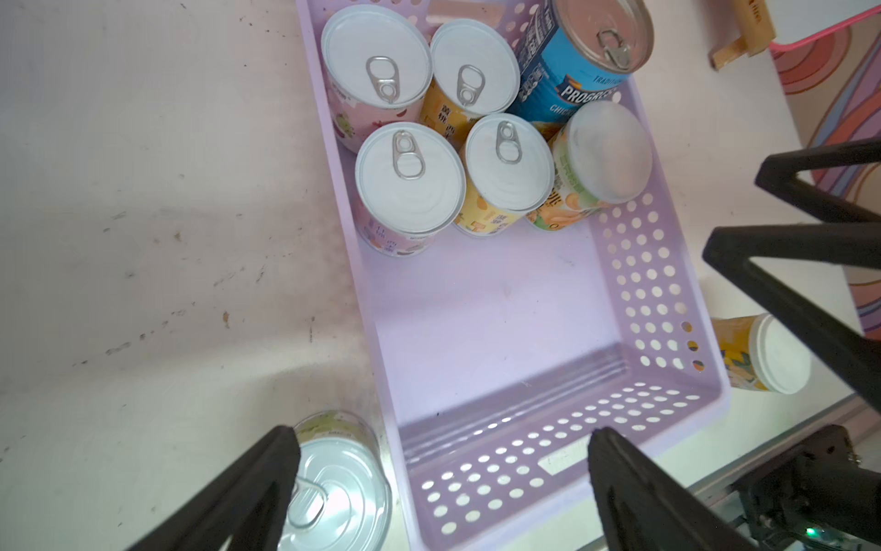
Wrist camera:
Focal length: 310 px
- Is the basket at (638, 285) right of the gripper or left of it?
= right
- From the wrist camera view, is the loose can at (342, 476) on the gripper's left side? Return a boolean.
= True
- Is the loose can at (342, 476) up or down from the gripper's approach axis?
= down
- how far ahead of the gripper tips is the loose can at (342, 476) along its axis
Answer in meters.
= 0.039
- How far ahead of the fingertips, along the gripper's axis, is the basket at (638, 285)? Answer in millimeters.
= 191
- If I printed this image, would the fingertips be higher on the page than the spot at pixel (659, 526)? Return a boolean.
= True
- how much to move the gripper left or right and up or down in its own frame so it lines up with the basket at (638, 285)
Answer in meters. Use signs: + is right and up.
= 0.186, -0.055
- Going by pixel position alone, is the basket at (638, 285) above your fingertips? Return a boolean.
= True
